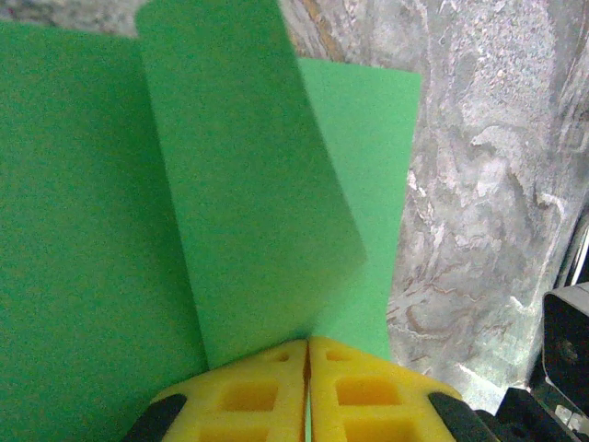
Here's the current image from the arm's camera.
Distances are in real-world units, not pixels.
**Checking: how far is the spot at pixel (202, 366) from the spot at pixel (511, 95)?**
134 mm

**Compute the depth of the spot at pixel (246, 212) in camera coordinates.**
Depth: 66 mm.

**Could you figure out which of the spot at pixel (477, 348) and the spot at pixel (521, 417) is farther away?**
The spot at pixel (477, 348) lies farther out.

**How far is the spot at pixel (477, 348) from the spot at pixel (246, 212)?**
My estimate is 181 mm.

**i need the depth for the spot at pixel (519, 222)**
That's 178 mm.

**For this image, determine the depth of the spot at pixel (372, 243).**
97 mm or so.

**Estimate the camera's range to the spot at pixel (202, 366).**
It's 71 mm away.

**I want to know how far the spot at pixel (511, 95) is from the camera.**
I'd say 129 mm.

